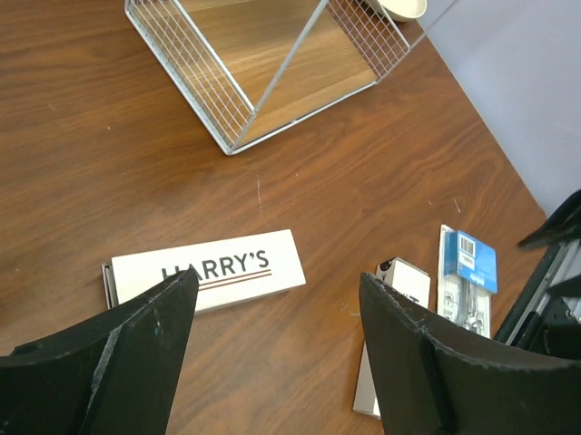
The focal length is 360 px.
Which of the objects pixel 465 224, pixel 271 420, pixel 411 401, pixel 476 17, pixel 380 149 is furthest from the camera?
pixel 476 17

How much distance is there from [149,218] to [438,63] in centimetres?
61.4

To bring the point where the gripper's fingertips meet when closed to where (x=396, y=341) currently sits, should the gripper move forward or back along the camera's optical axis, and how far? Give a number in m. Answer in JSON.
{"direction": "back", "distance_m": 0.053}

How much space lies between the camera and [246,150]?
0.40 metres

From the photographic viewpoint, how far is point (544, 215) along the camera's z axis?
2.240 feet

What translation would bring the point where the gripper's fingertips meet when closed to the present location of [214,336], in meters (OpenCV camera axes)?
(-0.066, 0.082, 0.173)

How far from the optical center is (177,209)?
1.124ft

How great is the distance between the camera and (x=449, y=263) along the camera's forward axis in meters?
0.49

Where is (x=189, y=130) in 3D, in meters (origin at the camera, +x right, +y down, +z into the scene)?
(-0.114, -0.096, 0.376)

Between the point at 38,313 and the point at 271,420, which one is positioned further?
the point at 271,420

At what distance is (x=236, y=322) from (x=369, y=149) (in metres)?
0.30

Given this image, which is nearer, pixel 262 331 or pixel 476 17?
pixel 262 331

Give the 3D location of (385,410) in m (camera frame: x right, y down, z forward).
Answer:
(0.027, 0.058, 0.106)

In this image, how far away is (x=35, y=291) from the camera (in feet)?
0.88

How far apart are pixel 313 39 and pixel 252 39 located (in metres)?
0.10

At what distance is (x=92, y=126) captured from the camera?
1.080 feet

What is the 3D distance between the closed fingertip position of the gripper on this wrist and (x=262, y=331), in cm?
21.4

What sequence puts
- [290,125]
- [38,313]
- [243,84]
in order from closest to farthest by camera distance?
1. [38,313]
2. [243,84]
3. [290,125]

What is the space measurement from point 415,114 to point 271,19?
10.70 inches

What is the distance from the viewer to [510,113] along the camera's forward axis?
0.69 metres

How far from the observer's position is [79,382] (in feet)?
0.22

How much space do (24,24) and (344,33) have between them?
0.41 meters

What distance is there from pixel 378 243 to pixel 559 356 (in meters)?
0.32

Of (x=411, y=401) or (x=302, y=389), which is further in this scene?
(x=302, y=389)

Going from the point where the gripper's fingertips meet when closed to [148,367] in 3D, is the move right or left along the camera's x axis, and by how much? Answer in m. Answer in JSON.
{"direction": "left", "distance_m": 0.033}

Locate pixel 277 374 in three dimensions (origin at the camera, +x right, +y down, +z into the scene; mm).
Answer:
(-18, 148, 337)

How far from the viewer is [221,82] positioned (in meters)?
0.40
